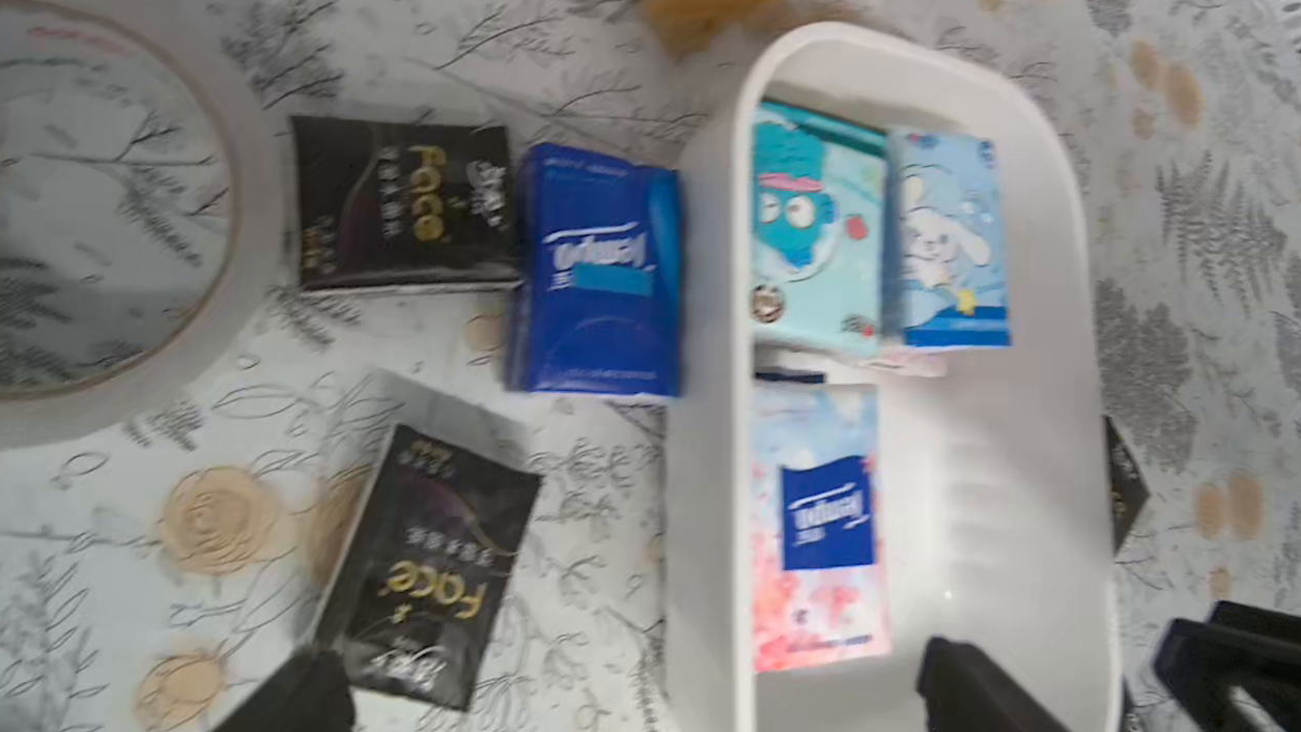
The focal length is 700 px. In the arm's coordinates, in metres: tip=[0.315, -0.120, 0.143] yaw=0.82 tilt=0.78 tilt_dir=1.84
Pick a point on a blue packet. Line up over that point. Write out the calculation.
Blue packet: pixel (599, 208)
Going straight down, the gripper lands at: (435, 545)
Offset right in the image: about 0.047 m
Offset up in the image: about 0.093 m
Image right, in the arm's axes = (cos(yaw), sin(yaw)) = (cos(0.82), sin(0.82)) = (0.682, 0.731)
Image up, in the arm's axes = (-sin(yaw), cos(yaw)) = (-0.731, 0.682)
Move = offset right * image right + offset up * image up = 0.047 * (0.682, 0.731) + 0.093 * (-0.731, 0.682) = (-0.036, 0.098) m
Goal = tip + move = (0.315, -0.120) + (-0.036, 0.098) = (0.279, -0.022) m
Length of the move = sqrt((-0.036)^2 + 0.098^2) = 0.104 m
Already lined up (within 0.02 m)? 0.104 >= 0.02, so no
